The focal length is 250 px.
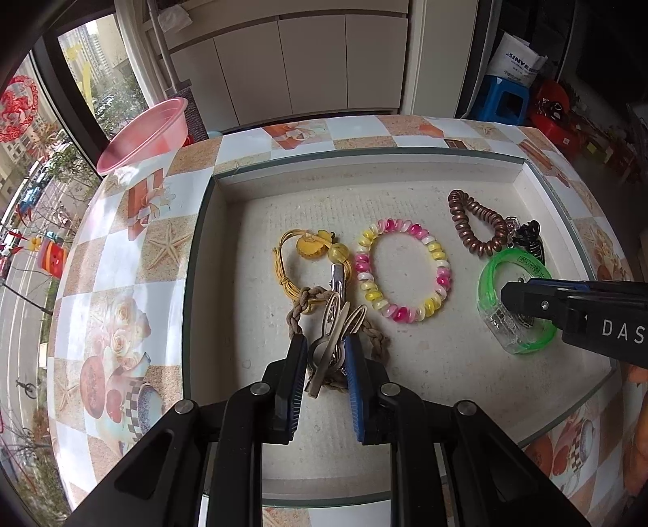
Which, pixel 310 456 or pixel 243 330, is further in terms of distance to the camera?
pixel 243 330

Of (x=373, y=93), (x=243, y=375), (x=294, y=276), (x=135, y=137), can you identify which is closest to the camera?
(x=243, y=375)

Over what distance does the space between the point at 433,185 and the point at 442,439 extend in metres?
0.19

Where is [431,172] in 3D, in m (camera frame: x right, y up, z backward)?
(0.089, 0.090, -0.187)

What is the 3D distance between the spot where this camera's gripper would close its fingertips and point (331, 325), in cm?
1.3

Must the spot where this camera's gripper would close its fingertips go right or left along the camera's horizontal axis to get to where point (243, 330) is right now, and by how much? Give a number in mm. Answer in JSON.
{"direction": "left", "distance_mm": 52}

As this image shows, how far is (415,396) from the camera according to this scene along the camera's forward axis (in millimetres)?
72

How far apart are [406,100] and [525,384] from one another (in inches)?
53.48

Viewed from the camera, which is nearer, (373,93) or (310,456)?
(310,456)

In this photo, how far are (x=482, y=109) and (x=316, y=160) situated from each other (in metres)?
1.49

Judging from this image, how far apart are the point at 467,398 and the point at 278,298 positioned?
0.441 ft

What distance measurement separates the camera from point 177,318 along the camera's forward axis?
0.511ft

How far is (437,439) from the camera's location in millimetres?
61

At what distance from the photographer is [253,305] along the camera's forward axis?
15.5cm

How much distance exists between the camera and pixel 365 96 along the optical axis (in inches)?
40.78

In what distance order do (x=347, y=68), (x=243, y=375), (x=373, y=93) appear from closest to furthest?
(x=243, y=375), (x=347, y=68), (x=373, y=93)

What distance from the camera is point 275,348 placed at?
0.465 ft

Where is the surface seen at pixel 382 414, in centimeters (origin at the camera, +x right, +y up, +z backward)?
(1.8, -4.4, -7.1)

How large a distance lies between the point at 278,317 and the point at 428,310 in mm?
90

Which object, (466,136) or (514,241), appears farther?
(466,136)

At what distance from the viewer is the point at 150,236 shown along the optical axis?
18.6cm

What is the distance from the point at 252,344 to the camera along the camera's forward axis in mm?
144

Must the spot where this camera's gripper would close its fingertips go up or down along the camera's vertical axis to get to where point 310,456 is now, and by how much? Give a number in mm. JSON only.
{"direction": "down", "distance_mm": 66}

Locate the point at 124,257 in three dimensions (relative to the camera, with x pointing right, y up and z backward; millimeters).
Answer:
(-189, 18, -176)

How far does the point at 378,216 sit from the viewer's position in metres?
0.18

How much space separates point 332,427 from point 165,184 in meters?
0.27

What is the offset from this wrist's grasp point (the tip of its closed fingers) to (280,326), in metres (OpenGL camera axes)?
(-0.028, 0.005, -0.017)
